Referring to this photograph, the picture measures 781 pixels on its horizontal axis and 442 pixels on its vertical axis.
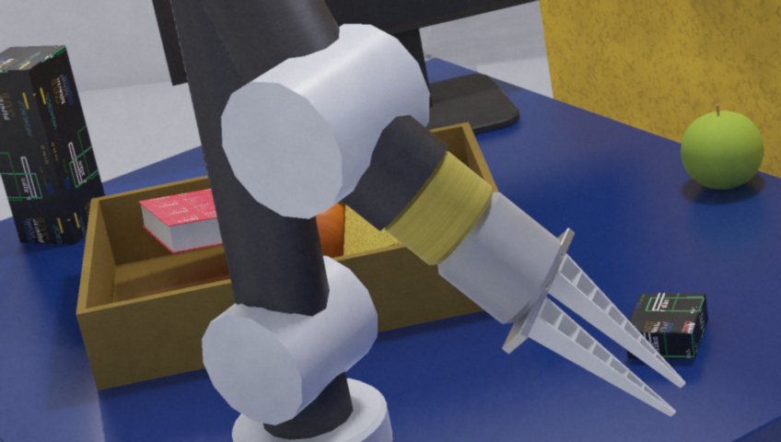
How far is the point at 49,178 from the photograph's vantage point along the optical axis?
180.8 centimetres

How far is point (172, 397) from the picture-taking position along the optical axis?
149.4cm

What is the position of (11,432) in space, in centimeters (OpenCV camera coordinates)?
(-32.0, 17.8, 148.8)

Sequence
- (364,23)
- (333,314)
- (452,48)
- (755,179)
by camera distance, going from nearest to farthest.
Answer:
(333,314) → (755,179) → (364,23) → (452,48)

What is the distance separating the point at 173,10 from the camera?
3.949ft

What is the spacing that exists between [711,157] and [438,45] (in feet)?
5.499

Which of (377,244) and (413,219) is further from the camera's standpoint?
(377,244)

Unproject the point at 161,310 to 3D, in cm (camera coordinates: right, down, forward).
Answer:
(-19.6, 7.7, 150.7)

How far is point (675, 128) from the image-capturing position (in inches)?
82.45

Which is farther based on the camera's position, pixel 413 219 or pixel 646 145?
pixel 646 145

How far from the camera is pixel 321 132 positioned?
1054 mm

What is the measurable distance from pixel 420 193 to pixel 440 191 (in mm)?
13

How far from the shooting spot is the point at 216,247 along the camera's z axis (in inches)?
69.18

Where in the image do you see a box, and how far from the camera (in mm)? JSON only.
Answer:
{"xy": [45, 146], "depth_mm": 1791}

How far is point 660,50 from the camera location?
2064 millimetres

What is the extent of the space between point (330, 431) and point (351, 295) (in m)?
0.104

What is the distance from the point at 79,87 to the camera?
4900 mm

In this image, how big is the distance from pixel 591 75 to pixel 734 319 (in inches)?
31.73
